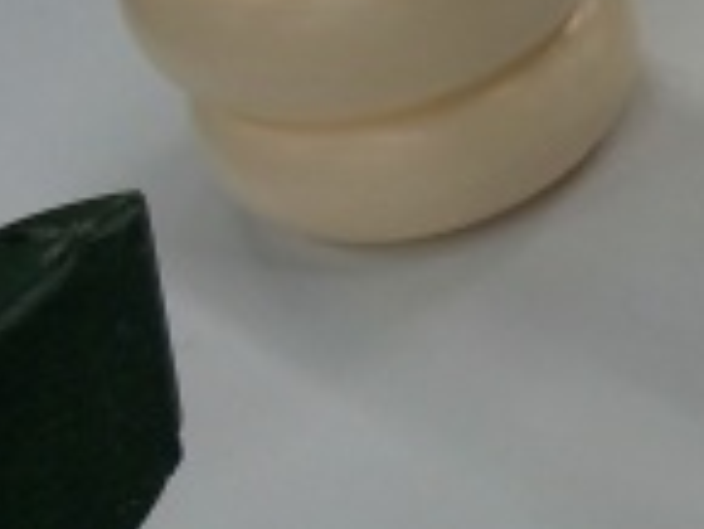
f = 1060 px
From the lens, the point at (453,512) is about 7.0 inches away.
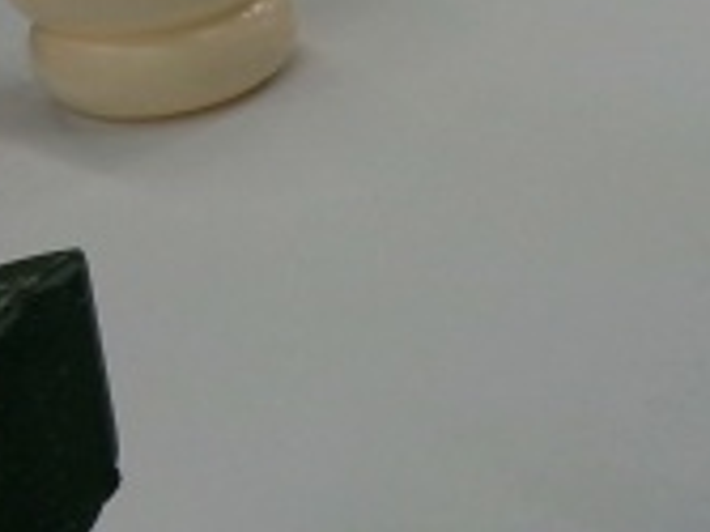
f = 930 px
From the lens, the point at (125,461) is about 8.4 inches away.
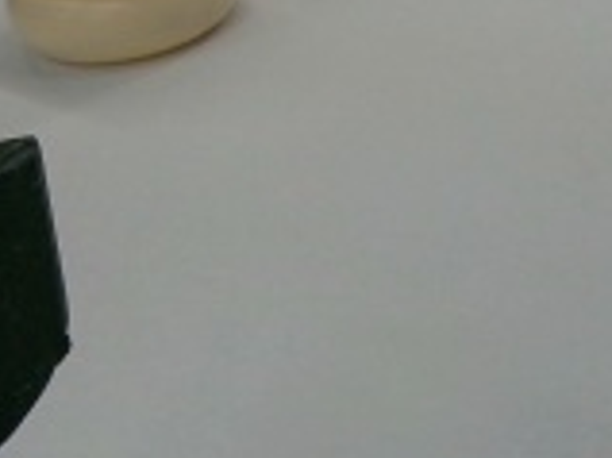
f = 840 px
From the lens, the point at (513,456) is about 6.9 inches away.
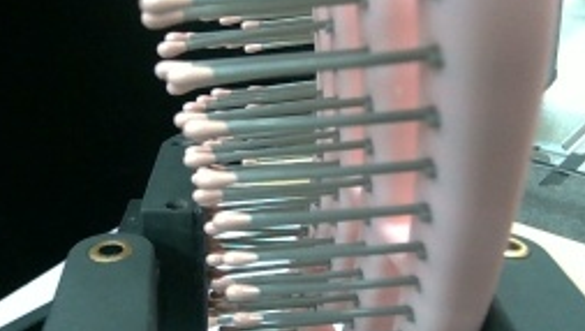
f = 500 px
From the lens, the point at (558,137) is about 71.4 inches away.
